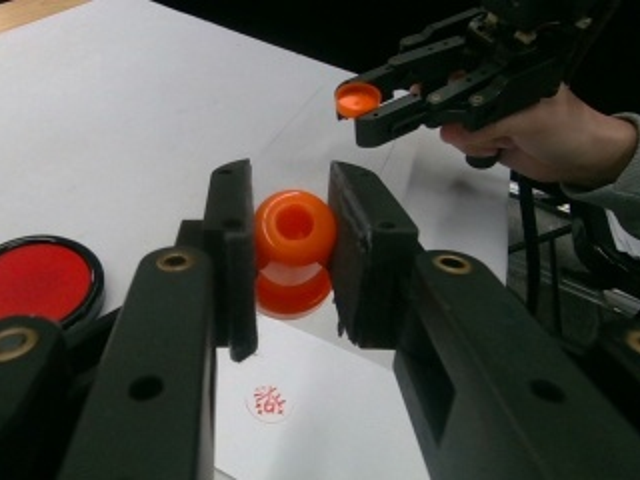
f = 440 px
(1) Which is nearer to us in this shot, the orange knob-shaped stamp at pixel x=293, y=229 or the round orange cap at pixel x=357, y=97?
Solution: orange knob-shaped stamp
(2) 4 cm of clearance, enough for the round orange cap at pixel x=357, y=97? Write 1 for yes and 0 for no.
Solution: 1
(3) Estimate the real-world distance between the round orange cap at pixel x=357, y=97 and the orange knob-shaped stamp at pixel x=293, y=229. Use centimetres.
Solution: 19.3
